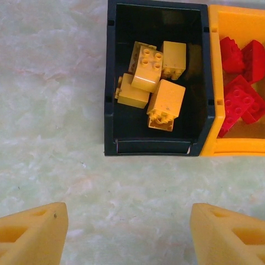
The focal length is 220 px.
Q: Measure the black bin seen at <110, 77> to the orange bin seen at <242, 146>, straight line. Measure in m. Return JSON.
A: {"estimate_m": 0.186}
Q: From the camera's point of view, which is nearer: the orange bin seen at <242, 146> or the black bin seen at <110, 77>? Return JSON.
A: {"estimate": "black bin"}
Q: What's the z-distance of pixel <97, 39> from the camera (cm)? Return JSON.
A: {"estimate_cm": 32.1}
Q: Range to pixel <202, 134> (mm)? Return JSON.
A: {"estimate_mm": 254}
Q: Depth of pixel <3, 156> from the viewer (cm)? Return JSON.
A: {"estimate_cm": 27.6}
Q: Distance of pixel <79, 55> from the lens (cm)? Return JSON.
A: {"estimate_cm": 31.3}
